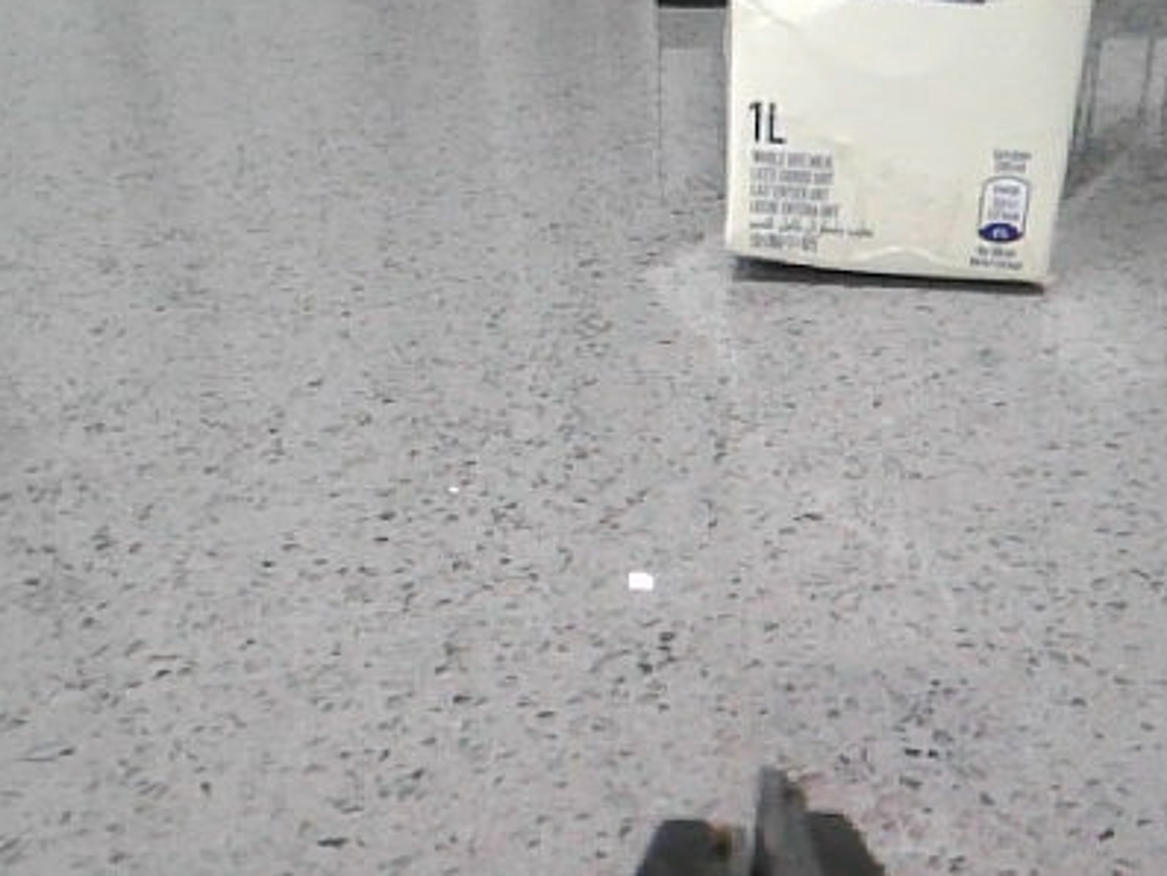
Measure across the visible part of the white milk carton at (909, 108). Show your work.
Real span ≈ 7.0 cm
Edges: (731, 106), (1072, 110)
Span in pixels = sqrt((1072 - 731)^2 + (110 - 106)^2) = 341 px
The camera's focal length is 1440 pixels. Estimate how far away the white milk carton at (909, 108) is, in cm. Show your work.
Distance from the camera = focal length * real span / span in pixels = 1440 * 7.0 / 341 = 29.6 cm
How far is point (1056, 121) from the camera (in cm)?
29.9
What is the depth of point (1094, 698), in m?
0.204
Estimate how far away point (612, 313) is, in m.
0.313
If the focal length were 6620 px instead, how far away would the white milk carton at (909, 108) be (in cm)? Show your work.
Distance from the camera = focal length * real span / span in pixels = 6620 * 7.0 / 341 = 135.9 cm
